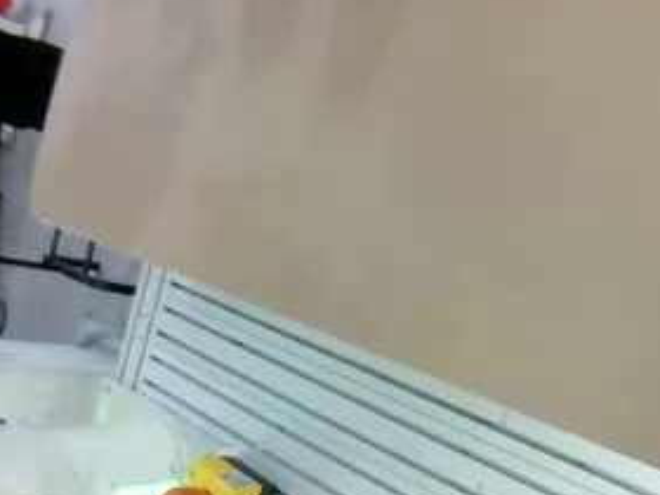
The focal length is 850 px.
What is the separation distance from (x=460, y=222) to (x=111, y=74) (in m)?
0.485

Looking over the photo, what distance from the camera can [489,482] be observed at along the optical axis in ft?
2.209

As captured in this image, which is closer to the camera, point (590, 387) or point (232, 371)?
point (590, 387)

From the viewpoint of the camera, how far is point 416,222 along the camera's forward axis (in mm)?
592

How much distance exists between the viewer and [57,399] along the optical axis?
6.651 ft

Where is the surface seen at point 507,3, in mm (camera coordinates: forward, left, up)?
(571, -120, 172)

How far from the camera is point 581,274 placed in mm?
504

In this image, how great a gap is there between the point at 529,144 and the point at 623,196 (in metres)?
0.077

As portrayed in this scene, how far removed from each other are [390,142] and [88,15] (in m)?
0.499

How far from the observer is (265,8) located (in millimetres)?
739

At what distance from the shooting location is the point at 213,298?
0.937 meters

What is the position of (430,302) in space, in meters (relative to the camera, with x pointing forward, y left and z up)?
(0.575, -0.067, -0.037)

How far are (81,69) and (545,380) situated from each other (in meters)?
0.662

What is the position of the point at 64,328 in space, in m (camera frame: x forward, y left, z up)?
(2.556, 0.822, -0.235)

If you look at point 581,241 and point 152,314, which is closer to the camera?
point 581,241

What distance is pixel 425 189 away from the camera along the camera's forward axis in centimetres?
59.3

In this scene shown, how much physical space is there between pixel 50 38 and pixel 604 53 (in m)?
2.816

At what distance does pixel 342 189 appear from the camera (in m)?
0.643

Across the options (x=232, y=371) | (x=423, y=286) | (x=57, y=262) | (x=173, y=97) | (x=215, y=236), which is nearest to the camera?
(x=423, y=286)

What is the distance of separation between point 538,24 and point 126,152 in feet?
1.486

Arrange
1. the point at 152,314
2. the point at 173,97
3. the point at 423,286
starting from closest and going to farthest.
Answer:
1. the point at 423,286
2. the point at 173,97
3. the point at 152,314

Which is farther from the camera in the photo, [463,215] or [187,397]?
[187,397]

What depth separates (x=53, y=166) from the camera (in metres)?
0.943
